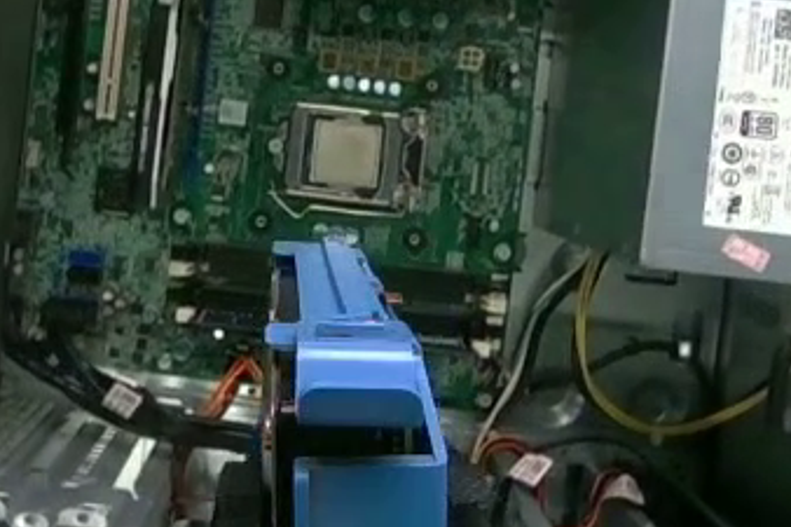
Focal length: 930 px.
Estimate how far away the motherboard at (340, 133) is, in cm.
45.5
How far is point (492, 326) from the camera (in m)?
0.439
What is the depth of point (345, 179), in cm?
44.9
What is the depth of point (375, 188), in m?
0.449
